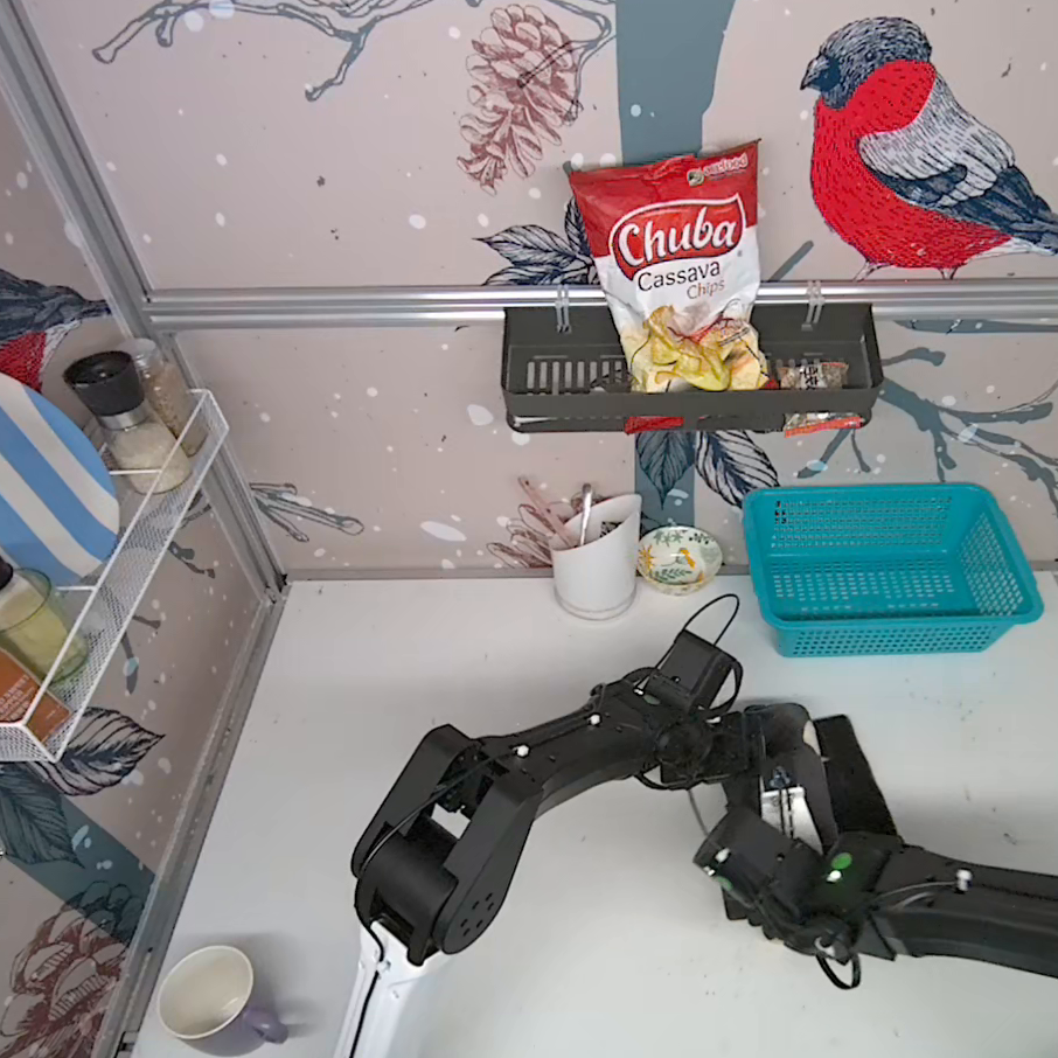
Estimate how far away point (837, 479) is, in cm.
118.4
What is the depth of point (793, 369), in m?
0.934
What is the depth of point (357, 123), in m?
0.841
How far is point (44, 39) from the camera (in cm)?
76.8
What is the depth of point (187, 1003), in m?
0.811
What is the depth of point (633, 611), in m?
1.180
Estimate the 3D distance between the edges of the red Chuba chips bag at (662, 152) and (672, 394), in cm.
22.2
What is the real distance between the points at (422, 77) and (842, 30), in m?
0.398
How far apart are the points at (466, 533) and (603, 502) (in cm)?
22.1
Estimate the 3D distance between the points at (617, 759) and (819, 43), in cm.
69.3
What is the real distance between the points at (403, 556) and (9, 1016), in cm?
71.5
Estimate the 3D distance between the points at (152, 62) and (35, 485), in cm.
40.8
